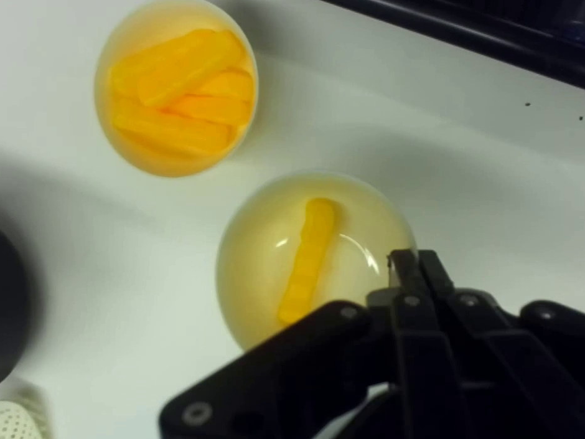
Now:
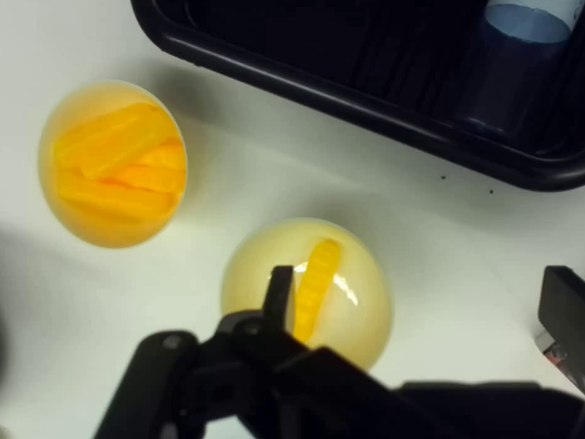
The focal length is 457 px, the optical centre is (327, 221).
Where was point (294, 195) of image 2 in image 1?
[362, 129]
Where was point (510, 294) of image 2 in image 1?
out of view
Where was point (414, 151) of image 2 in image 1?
[496, 77]
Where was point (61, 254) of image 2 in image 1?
[108, 199]
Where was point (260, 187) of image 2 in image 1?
[325, 121]
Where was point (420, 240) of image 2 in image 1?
[500, 174]
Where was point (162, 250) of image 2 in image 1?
[217, 192]
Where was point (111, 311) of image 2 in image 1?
[159, 259]
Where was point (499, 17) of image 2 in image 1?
out of view
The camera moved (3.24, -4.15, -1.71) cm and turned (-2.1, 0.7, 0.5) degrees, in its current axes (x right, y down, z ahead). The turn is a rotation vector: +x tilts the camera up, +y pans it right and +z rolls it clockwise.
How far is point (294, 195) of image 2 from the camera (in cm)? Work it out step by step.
Same point in image 1: (362, 129)
Lens distortion: small
Without the rotation = (362, 129) rotated by (2.1, -0.7, -0.5) degrees = (356, 111)
Disparity in y = 111 - 195 = -84 px
Pixels from centre = 111 - 221 = -110 px
Depth = (focal length · move down - pixels from centre · move ahead) / disparity = (457 · (-4.15) - (-110) · (-1.71)) / (-84) = (-1896.55 - 188.1) / (-84) = -2084.65 / (-84) = 24.8 cm
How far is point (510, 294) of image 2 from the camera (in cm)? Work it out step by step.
Same point in image 1: out of view, so can't triangulate
Estimated depth ≈ 23.3 cm
